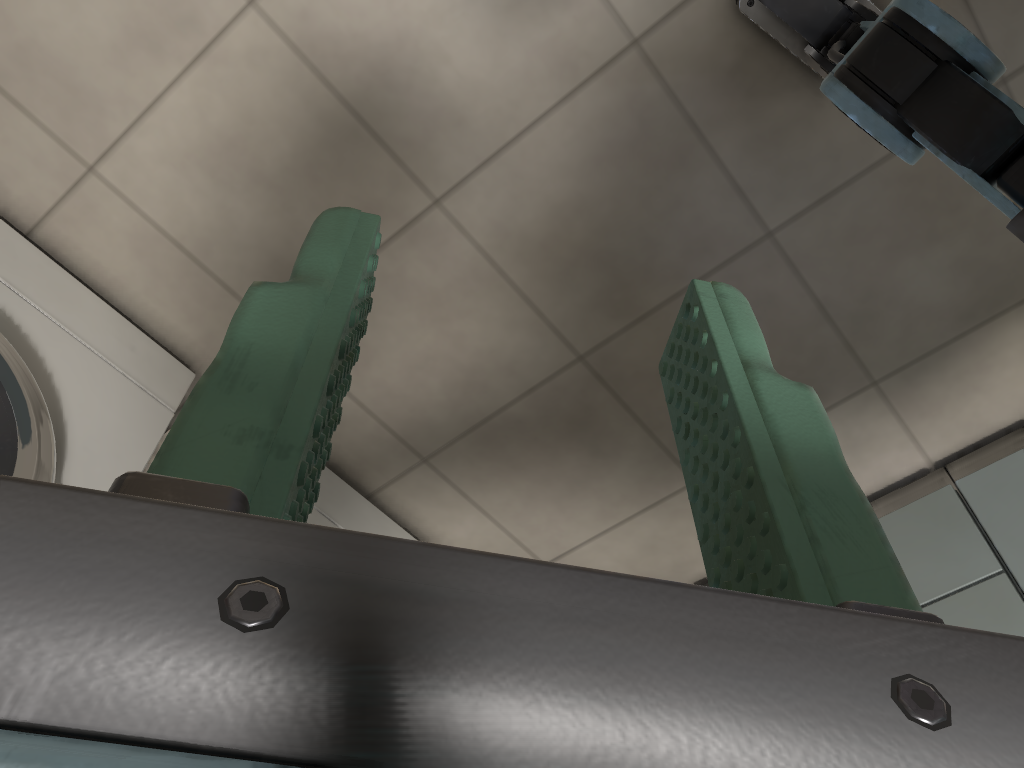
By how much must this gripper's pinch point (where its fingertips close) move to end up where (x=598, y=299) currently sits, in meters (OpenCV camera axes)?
(0.125, -0.109, 1.091)

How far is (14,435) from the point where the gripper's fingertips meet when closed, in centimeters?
98.2

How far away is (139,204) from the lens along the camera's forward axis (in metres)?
1.164

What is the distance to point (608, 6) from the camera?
1.011 metres

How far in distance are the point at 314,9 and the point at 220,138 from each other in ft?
0.707

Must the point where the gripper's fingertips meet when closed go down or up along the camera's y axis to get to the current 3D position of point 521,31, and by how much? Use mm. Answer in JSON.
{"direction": "up", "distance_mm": 415}

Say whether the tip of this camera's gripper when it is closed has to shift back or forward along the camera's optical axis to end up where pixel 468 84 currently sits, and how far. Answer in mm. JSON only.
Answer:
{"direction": "forward", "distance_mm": 914}

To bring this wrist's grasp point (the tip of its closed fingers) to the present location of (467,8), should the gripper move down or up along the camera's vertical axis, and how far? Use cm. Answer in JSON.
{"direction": "up", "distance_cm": 43.6}

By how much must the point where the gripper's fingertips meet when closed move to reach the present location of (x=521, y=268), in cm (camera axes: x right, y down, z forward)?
(1.1, -15.1, 106.3)

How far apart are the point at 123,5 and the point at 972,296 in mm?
1211

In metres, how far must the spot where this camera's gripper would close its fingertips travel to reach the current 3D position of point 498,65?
0.978

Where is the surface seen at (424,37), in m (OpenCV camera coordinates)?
(-0.108, -0.426, 1.033)

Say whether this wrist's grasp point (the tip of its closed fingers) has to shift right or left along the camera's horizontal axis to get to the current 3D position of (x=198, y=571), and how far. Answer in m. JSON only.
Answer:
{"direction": "left", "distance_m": 0.025}

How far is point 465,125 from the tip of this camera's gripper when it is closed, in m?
0.999

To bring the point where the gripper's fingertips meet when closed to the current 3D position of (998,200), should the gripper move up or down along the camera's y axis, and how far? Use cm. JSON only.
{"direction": "up", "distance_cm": 10.4}

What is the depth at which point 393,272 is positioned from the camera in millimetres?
1221

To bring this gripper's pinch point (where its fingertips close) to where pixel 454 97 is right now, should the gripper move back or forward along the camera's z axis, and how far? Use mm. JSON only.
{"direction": "forward", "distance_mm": 923}

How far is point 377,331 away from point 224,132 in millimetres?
351

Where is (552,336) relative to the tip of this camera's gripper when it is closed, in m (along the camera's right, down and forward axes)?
(0.059, -0.056, 1.129)

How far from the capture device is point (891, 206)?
1.154 metres
